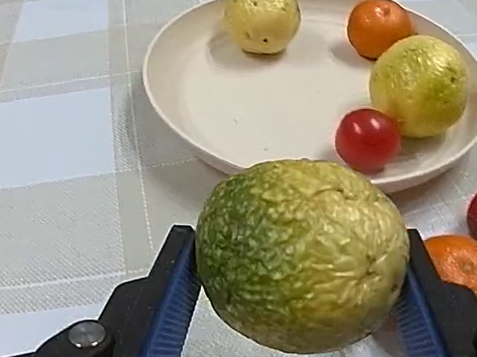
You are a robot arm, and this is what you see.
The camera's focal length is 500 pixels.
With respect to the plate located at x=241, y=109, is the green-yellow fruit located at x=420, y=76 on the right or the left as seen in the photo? Right
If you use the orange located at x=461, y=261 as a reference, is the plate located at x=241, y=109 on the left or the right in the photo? Left
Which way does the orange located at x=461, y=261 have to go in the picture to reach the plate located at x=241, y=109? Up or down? Up
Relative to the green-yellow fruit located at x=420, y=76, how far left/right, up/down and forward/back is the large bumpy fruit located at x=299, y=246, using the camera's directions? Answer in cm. Left 6.7 centimeters, then down 4.6 centimeters, then back 16.5 centimeters
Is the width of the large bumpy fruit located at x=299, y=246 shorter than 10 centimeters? Yes
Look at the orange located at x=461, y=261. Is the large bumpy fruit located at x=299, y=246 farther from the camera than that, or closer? Closer
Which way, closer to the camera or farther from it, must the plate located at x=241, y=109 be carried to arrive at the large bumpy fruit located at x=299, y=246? Closer
